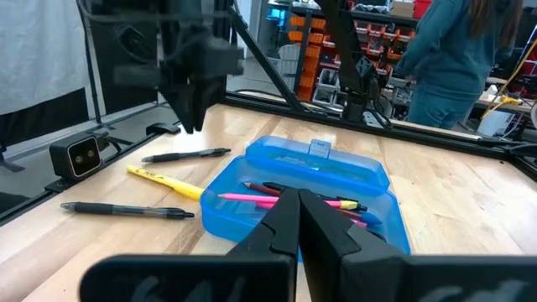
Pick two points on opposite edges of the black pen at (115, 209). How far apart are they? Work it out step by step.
Physical size: about 14.7 cm
Opposite edges: (60, 206), (193, 214)
Size in the image = sqrt((193 - 60)^2 + (214 - 206)^2) = 133 px
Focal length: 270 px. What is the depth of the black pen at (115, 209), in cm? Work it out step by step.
Distance from the camera = focal length * physical size / size in the image = 270 * 14.7 / 133 = 29.8 cm
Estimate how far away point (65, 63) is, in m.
2.083
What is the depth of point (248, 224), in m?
0.273
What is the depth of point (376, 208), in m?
0.365
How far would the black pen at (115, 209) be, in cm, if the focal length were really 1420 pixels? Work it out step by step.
Distance from the camera = focal length * physical size / size in the image = 1420 * 14.7 / 133 = 156.9 cm
